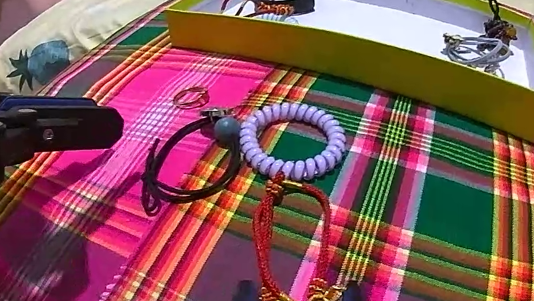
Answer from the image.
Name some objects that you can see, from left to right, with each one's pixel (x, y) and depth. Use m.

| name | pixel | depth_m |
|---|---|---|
| black cord bracelet | [154, 192] | 0.155 |
| gold ring | [196, 96] | 0.206 |
| purple spiral hair tie | [309, 169] | 0.157 |
| silver bracelet | [486, 53] | 0.196 |

